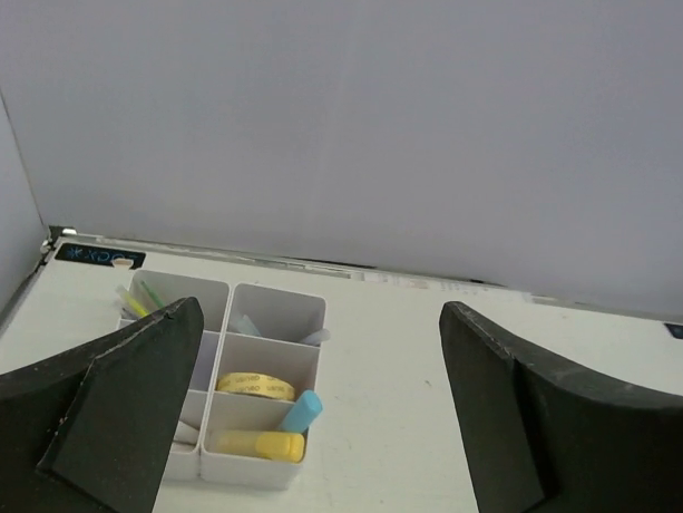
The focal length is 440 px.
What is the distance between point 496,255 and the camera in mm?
719

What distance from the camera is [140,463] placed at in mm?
105

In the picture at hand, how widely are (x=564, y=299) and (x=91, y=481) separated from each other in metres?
0.838

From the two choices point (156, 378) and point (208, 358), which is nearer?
point (156, 378)

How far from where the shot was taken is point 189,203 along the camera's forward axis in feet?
2.019

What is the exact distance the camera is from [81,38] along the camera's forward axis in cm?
45.5

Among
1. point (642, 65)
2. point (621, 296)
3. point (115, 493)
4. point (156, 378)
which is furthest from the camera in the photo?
point (621, 296)

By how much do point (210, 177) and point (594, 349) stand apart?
0.632m

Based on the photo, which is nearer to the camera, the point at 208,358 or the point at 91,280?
the point at 208,358

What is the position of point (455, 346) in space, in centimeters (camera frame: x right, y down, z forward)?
(3.4, 2.7, 13.1)

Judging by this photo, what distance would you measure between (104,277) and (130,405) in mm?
536

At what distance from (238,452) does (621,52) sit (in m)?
0.589

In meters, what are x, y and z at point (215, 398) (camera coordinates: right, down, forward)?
(-0.115, 0.129, 0.394)

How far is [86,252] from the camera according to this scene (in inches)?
23.27

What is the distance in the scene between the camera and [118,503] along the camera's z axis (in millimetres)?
94

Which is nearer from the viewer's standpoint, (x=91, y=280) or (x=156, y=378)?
(x=156, y=378)

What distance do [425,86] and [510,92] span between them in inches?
4.11

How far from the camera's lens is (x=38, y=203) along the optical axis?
1.947ft

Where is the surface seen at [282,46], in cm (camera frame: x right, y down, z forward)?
(-6.5, -22.9, 47.6)

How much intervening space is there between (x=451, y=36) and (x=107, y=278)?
1.684 ft

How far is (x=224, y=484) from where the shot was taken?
0.423m

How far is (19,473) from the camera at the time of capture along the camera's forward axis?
66 millimetres

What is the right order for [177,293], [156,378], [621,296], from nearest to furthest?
[156,378], [177,293], [621,296]
